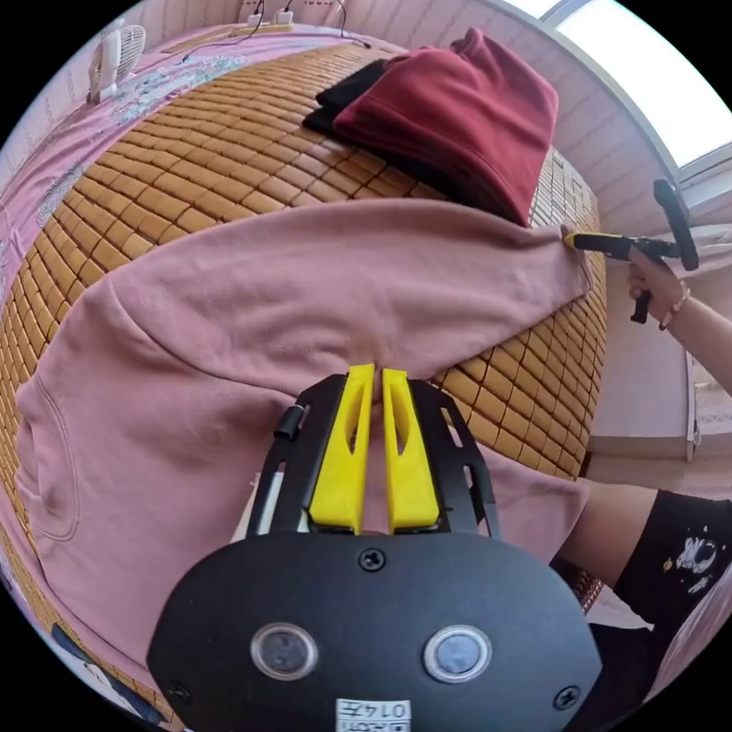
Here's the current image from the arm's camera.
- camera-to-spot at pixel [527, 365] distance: 260 mm
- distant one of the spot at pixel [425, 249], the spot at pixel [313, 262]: the spot at pixel [425, 249]
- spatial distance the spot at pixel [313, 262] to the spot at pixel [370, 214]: 76 mm
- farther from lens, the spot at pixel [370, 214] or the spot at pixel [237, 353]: the spot at pixel [370, 214]
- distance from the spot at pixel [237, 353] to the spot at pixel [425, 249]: 201 mm
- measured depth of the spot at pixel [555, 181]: 392 mm
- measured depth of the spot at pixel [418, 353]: 216 mm
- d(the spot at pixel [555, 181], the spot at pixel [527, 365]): 564 mm
